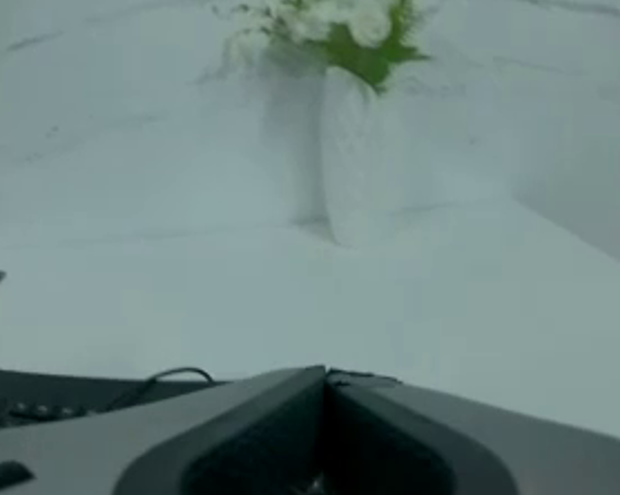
the surface at x=527, y=400 → the surface at x=551, y=186 length ... 46.9 cm
the surface at x=536, y=90 → the surface at x=485, y=369 length ... 45.7 cm
the surface at x=612, y=47 → the surface at x=585, y=103 length ... 12.5 cm
distance to the surface at x=418, y=288 minus distance to the surface at x=485, y=369 ... 10.0 cm
